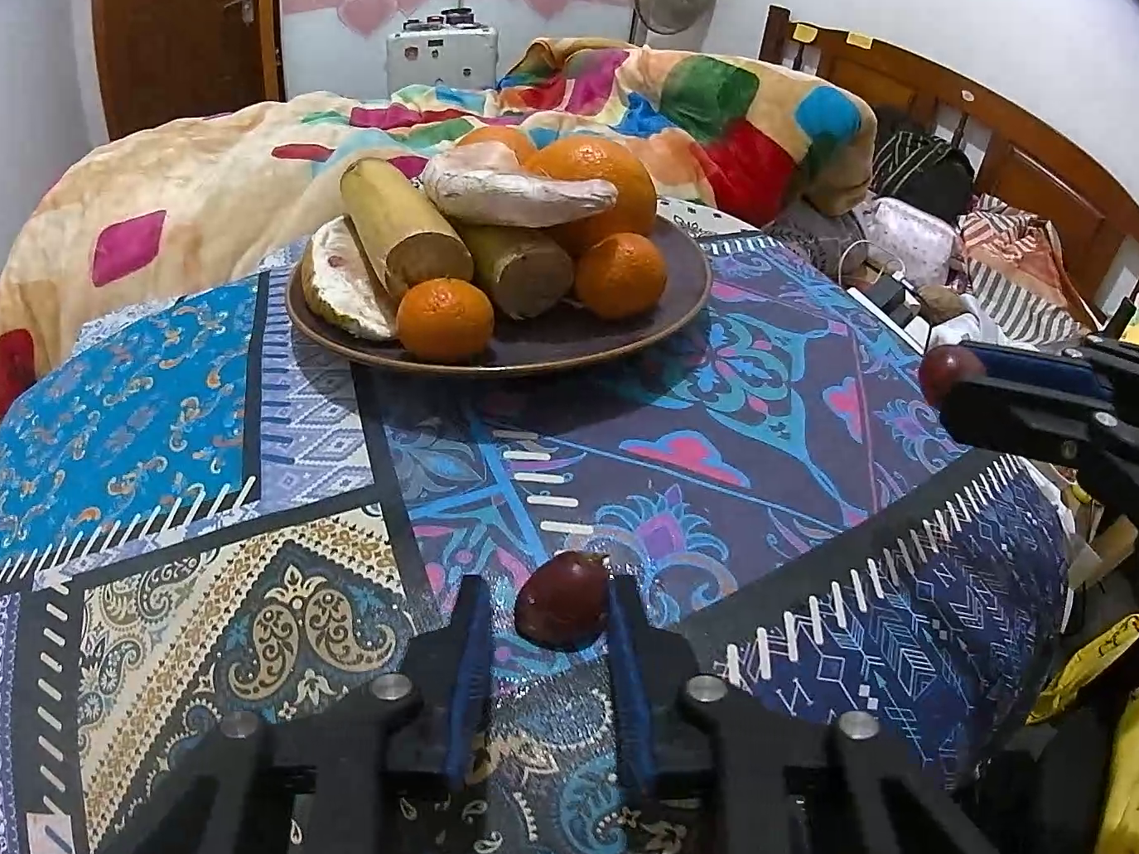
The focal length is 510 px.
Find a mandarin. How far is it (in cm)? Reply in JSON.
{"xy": [446, 319], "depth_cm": 15.8}
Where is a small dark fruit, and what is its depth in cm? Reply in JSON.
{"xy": [560, 610], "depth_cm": 11.6}
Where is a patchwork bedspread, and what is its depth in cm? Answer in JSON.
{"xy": [210, 517], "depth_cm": 13.9}
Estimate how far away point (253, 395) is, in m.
0.178
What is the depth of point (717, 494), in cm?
15.3
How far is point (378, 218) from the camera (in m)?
0.173
